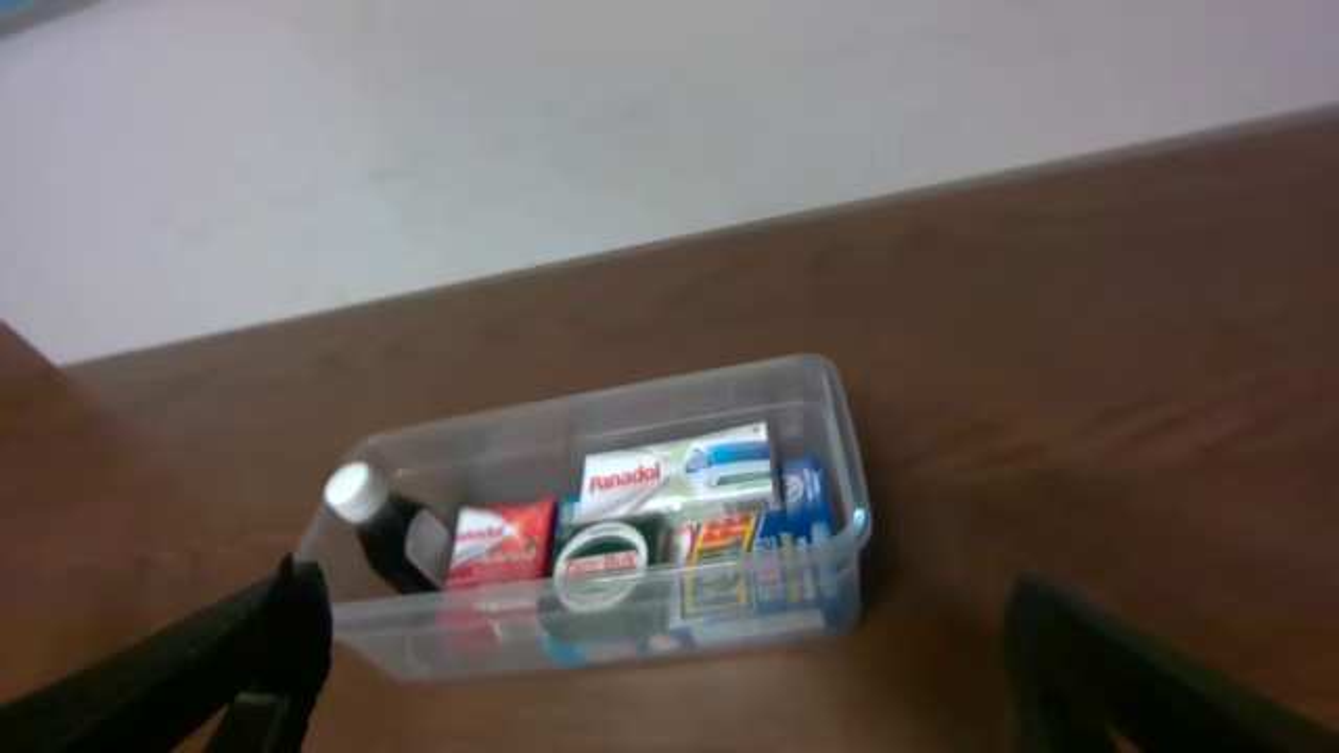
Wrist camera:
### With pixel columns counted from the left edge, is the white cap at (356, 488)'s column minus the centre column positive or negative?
negative

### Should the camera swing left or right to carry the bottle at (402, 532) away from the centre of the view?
right

